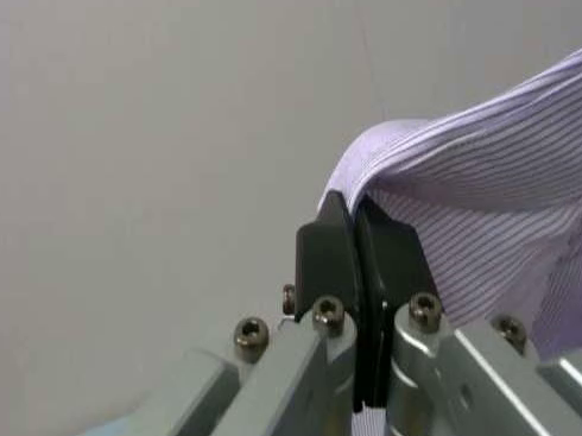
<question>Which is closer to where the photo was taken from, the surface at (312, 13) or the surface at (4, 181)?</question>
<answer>surface at (312, 13)</answer>
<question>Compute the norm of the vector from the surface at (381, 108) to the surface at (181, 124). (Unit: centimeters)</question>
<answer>38.3</answer>
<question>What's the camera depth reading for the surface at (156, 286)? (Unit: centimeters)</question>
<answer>87.3</answer>
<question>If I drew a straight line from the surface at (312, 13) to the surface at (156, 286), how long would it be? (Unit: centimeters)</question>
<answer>54.3</answer>
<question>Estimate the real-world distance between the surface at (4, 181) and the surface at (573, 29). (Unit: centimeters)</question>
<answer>110.8</answer>
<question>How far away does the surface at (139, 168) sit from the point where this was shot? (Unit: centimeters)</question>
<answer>79.1</answer>
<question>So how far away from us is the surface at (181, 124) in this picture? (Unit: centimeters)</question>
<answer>75.8</answer>
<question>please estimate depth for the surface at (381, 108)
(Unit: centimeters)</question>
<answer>72.5</answer>
